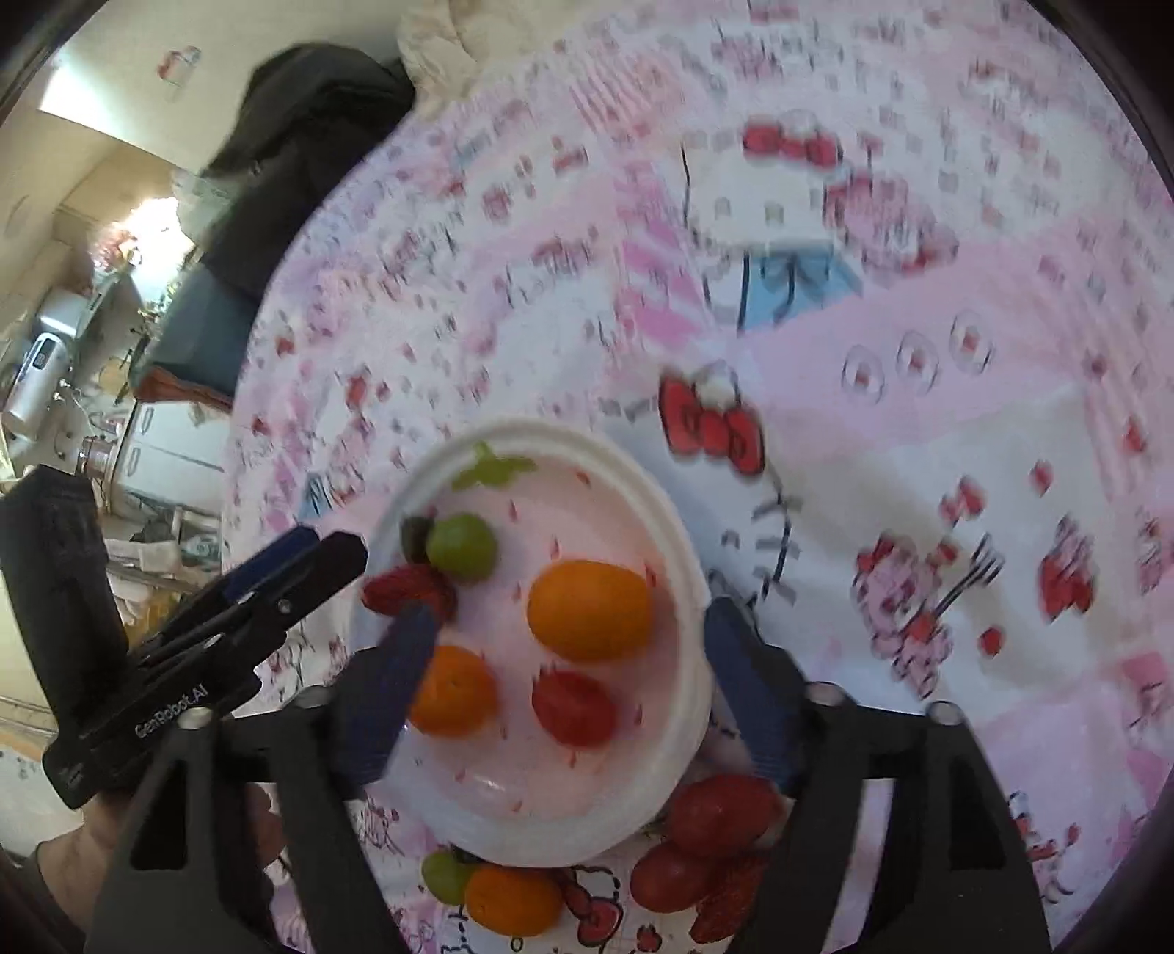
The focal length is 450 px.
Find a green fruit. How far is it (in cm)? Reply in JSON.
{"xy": [462, 544], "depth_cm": 20.4}
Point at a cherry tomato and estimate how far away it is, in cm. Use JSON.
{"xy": [572, 704], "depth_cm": 15.1}
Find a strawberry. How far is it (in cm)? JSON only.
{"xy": [405, 584], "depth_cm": 20.3}
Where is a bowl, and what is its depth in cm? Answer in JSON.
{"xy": [503, 793], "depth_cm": 17.1}
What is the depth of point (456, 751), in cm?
19.5
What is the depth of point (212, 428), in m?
1.981
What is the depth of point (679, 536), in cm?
14.2
